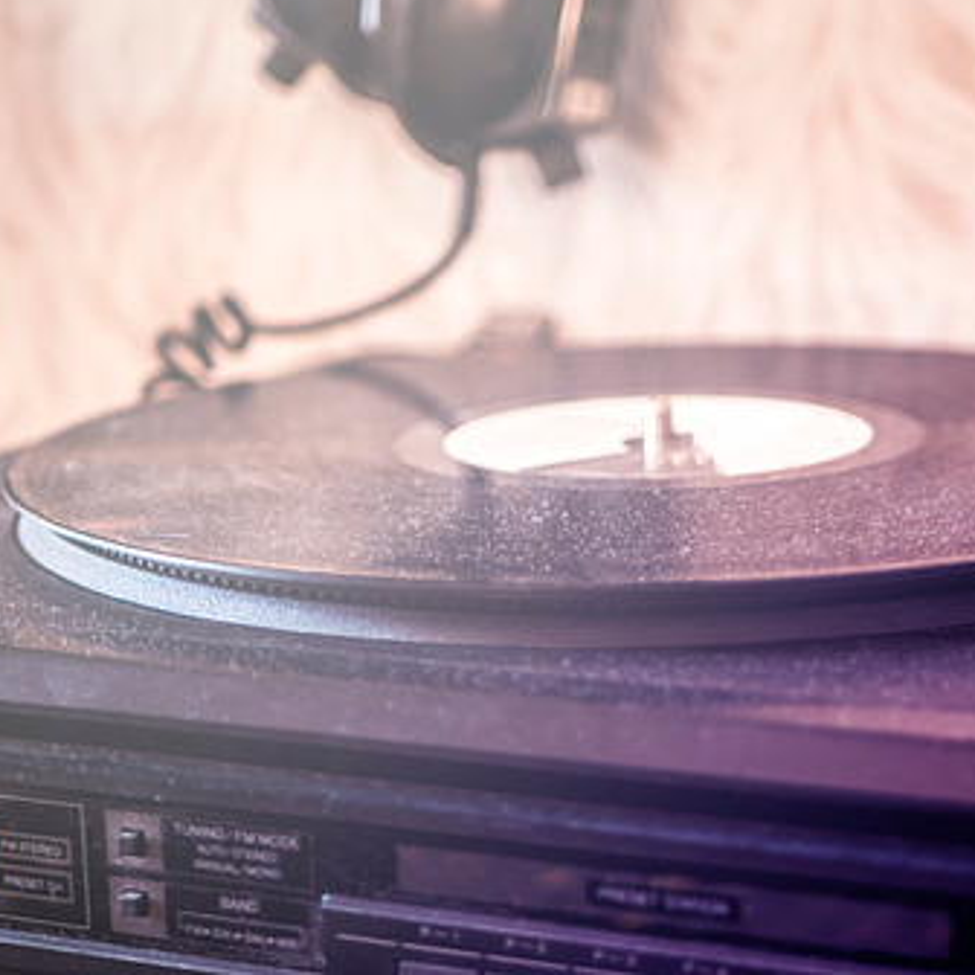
What's the real length of the white record label at [660, 436], longest dimension? No need to be exact.
Answer:
11 centimeters
